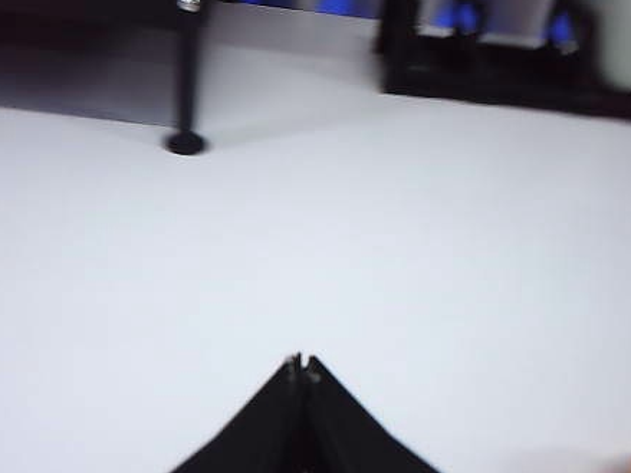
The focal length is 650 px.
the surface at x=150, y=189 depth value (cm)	37.9
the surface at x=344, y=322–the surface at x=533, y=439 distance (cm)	9.5
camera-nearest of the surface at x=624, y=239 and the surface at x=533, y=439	surface at x=533, y=439
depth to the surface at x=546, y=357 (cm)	30.8
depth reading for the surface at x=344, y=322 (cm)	30.7
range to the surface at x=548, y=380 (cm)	29.5
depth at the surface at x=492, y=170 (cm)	46.3
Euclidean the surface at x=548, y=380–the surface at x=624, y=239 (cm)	15.5
